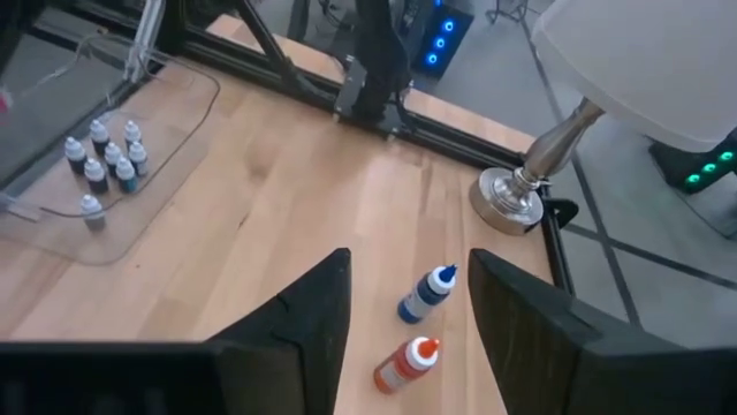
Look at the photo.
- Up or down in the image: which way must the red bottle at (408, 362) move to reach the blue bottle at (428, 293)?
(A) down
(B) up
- B
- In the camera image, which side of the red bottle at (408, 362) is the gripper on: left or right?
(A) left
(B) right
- A
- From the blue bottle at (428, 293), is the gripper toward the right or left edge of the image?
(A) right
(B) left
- B
